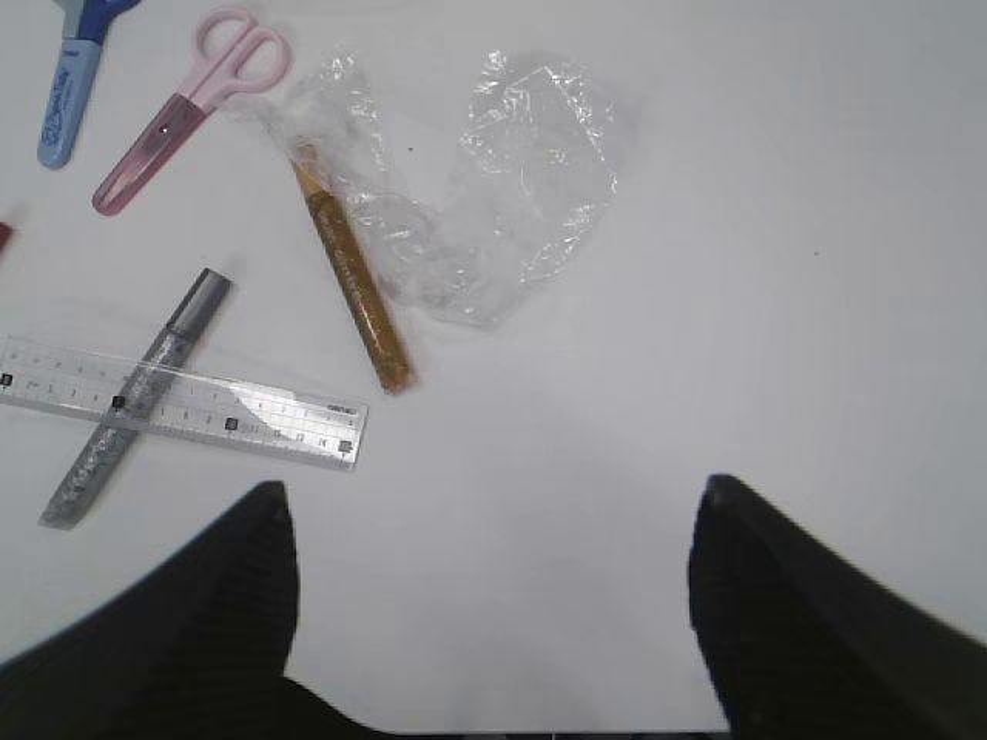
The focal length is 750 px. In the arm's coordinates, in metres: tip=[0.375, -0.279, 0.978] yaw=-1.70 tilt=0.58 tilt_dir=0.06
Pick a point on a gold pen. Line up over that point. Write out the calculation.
Gold pen: at (386, 347)
Going straight down, the gripper lands at: (538, 469)
Error right in the image ≈ -0.064 m
Error up in the image ≈ 0.052 m
Image right, in the arm's axes = (cos(yaw), sin(yaw)) = (cos(-1.70), sin(-1.70)) = (-0.129, -0.992)
Image up, in the arm's axes = (-sin(yaw), cos(yaw)) = (0.992, -0.129)
Move = error right · image right + error up · image up = -0.064 · (-0.129, -0.992) + 0.052 · (0.992, -0.129) = (0.060, 0.057) m
Goal = tip + move = (0.375, -0.279) + (0.060, 0.057) = (0.435, -0.222) m
Length of the move = √(0.060² + 0.057²) = 0.083 m
Already lined up (within 0.02 m)? 0.083 ≥ 0.02, so no
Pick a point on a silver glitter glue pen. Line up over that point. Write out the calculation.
Silver glitter glue pen: at (145, 386)
Going straight down, the gripper lands at: (538, 469)
Error right in the image ≈ -0.171 m
Error up in the image ≈ 0.037 m
Image right, in the arm's axes = (cos(yaw), sin(yaw)) = (cos(-1.70), sin(-1.70)) = (-0.129, -0.992)
Image up, in the arm's axes = (-sin(yaw), cos(yaw)) = (0.992, -0.129)
Move = error right · image right + error up · image up = -0.171 · (-0.129, -0.992) + 0.037 · (0.992, -0.129) = (0.059, 0.165) m
Goal = tip + move = (0.375, -0.279) + (0.059, 0.165) = (0.434, -0.114) m
Length of the move = √(0.059² + 0.165²) = 0.175 m
Already lined up (within 0.02 m)? 0.175 ≥ 0.02, so no
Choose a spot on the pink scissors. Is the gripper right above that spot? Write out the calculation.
Pink scissors: at (213, 77)
Going straight down, the gripper lands at: (538, 469)
Error right in the image ≈ -0.157 m
Error up in the image ≈ 0.190 m
Image right, in the arm's axes = (cos(yaw), sin(yaw)) = (cos(-1.70), sin(-1.70)) = (-0.129, -0.992)
Image up, in the arm's axes = (-sin(yaw), cos(yaw)) = (0.992, -0.129)
Move = error right · image right + error up · image up = -0.157 · (-0.129, -0.992) + 0.190 · (0.992, -0.129) = (0.209, 0.131) m
Goal = tip + move = (0.375, -0.279) + (0.209, 0.131) = (0.584, -0.148) m
Length of the move = √(0.209² + 0.131²) = 0.247 m
Lined up (within 0.02 m)? 0.247 ≥ 0.02, so no
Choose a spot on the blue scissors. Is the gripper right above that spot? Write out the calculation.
Blue scissors: at (80, 68)
Going straight down, the gripper lands at: (538, 469)
Error right in the image ≈ -0.225 m
Error up in the image ≈ 0.199 m
Image right, in the arm's axes = (cos(yaw), sin(yaw)) = (cos(-1.70), sin(-1.70)) = (-0.129, -0.992)
Image up, in the arm's axes = (-sin(yaw), cos(yaw)) = (0.992, -0.129)
Move = error right · image right + error up · image up = -0.225 · (-0.129, -0.992) + 0.199 · (0.992, -0.129) = (0.226, 0.198) m
Goal = tip + move = (0.375, -0.279) + (0.226, 0.198) = (0.601, -0.081) m
Length of the move = √(0.226² + 0.198²) = 0.300 m
Lined up (within 0.02 m)? 0.300 ≥ 0.02, so no
